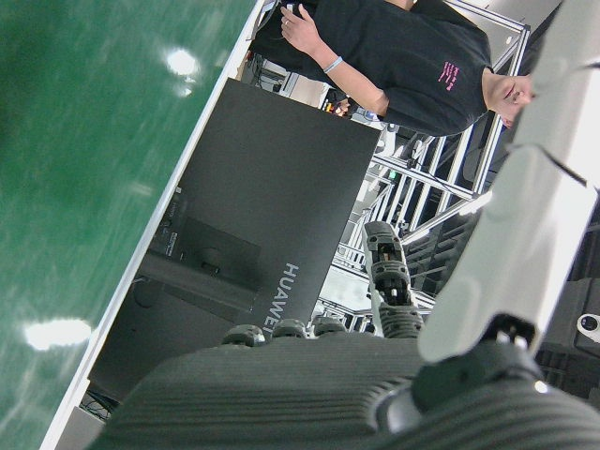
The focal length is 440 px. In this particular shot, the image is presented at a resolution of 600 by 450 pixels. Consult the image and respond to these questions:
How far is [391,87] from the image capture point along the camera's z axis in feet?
4.826

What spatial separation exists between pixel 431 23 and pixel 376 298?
5.073 ft

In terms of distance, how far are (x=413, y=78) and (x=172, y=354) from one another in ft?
3.897

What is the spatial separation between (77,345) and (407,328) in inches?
6.59

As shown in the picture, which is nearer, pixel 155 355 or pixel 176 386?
pixel 176 386

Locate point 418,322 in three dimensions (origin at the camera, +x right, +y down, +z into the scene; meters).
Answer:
(0.047, 0.038, 0.175)

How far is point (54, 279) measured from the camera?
17.3cm

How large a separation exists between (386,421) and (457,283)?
2.6cm

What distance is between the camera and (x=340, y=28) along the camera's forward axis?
4.645 ft

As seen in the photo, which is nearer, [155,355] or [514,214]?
[514,214]

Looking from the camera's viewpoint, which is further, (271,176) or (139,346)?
(139,346)

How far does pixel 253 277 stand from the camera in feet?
2.033

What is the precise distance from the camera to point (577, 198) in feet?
0.237

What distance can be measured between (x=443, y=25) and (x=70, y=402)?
63.78 inches

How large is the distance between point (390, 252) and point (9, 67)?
0.528 ft

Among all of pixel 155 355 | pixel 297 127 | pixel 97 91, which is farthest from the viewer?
pixel 155 355

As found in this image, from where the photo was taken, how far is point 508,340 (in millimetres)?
70

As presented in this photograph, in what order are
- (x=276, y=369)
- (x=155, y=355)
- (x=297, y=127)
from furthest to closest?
(x=155, y=355), (x=297, y=127), (x=276, y=369)

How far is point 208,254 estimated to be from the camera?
631 millimetres

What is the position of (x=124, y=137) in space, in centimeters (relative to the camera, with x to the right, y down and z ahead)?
(-7.5, -3.9, 18.4)

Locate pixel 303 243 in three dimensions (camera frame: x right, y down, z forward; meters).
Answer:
(0.003, 0.021, 0.606)

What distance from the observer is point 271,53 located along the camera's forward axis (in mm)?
1499

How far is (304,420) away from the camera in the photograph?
0.073 meters
